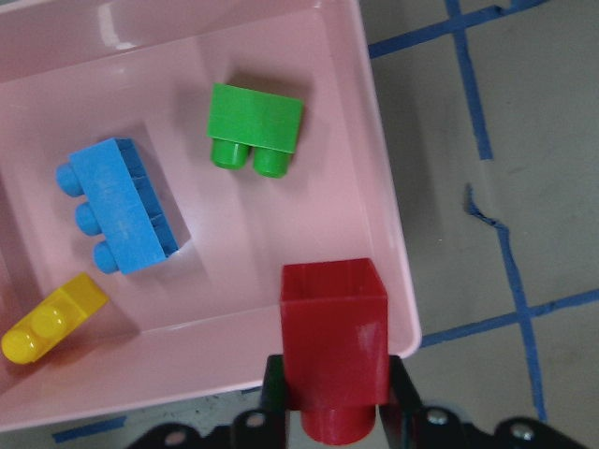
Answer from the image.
Which horizontal direction does the red block at x=333, y=301 take toward the blue block at x=122, y=210 in this image, right or left?
A. left
B. right
=> A
what's the camera-frame offset from the green block at x=248, y=117 to the blue block at x=122, y=210 (left/right, up/down, forward/back)?
A. 0.092 meters right; 0.064 meters down; 0.010 meters forward
B. 0.092 meters left; 0.064 meters down; 0.010 meters forward
C. 0.092 meters right; 0.064 meters up; 0.010 meters forward
D. 0.092 meters left; 0.064 meters up; 0.010 meters forward
=> B
Vertical direction only, in the image: which way is the red block at x=333, y=301 from the blue block at x=122, y=210, up or down?
A. down
B. up
=> A
Is the green block at x=248, y=117 less than 0.1 meters in width?
A. Yes
B. No
=> A
The red block at x=333, y=301 doesn't move, so does the blue block at x=122, y=210 have to travel farther from the camera or closer to the camera to get to it?
A. farther
B. closer
=> B
